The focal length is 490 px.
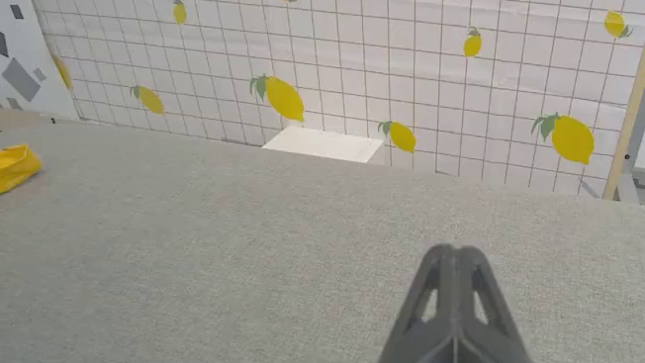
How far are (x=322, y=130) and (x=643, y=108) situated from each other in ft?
2.233

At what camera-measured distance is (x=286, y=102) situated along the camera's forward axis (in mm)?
1087

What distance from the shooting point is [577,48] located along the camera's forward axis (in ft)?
2.545

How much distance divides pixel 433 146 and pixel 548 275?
0.690 meters

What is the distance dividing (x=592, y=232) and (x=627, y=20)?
550 millimetres

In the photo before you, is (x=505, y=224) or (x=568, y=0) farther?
(x=568, y=0)

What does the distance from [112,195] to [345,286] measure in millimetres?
236

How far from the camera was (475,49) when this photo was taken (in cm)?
85.8

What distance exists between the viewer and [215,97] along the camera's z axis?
116.2cm

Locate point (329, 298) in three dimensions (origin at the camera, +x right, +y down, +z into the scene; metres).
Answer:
(0.005, 0.075, 0.318)

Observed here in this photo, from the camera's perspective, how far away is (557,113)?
0.840 m

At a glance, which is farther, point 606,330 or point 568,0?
point 568,0

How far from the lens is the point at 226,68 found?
111.2 centimetres

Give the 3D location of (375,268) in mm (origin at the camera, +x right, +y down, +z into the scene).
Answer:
(37, 61, 338)

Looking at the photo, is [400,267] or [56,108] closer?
[400,267]

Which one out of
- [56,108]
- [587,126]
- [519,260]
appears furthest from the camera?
[56,108]

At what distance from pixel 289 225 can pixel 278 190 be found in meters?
0.058

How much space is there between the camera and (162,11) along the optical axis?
110.5 cm

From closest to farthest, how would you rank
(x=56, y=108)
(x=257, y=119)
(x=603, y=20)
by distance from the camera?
(x=603, y=20) → (x=257, y=119) → (x=56, y=108)

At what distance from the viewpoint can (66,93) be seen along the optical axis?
1343 mm

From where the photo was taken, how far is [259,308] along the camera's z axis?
12.48 inches

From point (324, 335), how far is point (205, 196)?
0.200 metres

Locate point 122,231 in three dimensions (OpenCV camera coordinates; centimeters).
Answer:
(-14.6, 3.9, 40.5)
